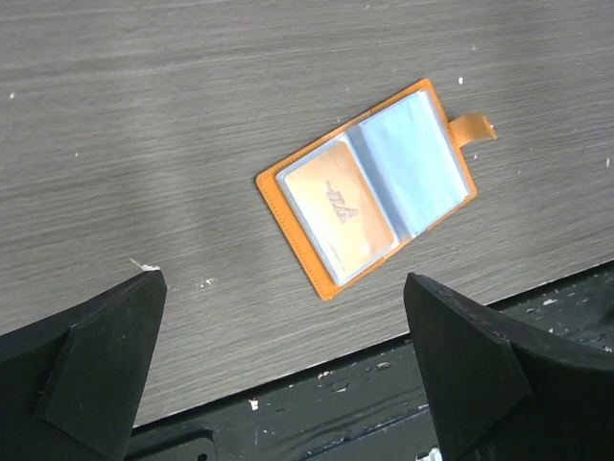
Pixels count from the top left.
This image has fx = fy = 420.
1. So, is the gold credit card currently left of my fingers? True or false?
false
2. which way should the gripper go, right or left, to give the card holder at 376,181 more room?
left
